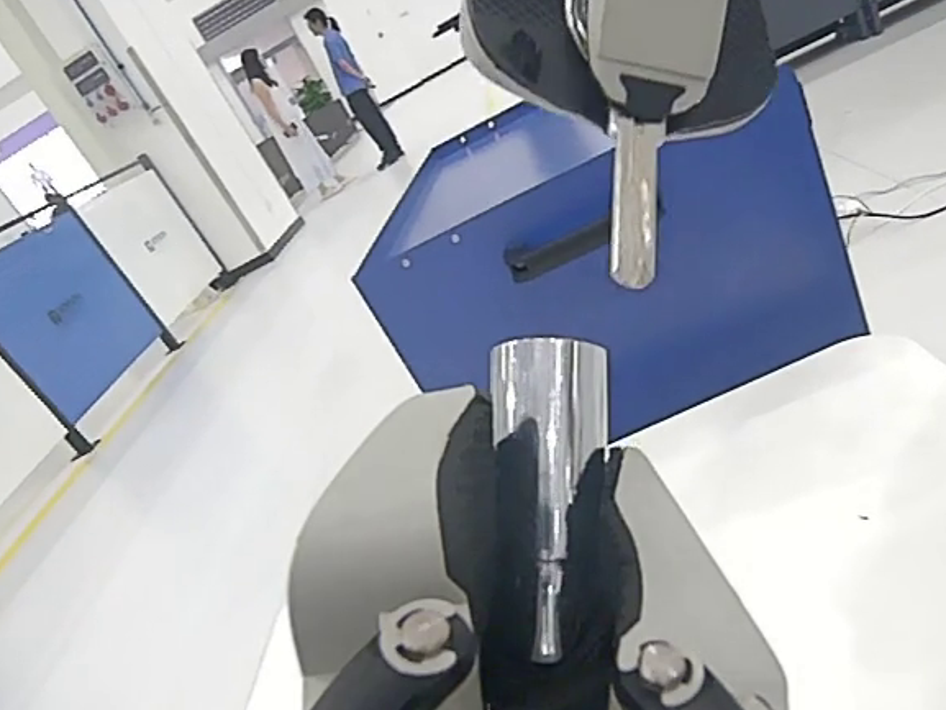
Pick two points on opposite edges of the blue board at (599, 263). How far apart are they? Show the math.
Real span ~ 40.5 cm
Edges: (380, 324), (829, 200)
Apparent span = sqrt((829 - 380)**2 + (324 - 200)**2) = 466 px
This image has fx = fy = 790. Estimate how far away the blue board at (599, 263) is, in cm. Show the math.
Depth = focal length * real span / apparent span = 790 * 40.5 / 466 = 68.7 cm
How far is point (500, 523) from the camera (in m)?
0.12
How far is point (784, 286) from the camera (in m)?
0.69
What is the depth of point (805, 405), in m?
0.61
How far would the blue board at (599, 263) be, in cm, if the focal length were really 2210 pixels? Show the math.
Depth = focal length * real span / apparent span = 2210 * 40.5 / 466 = 192.1 cm
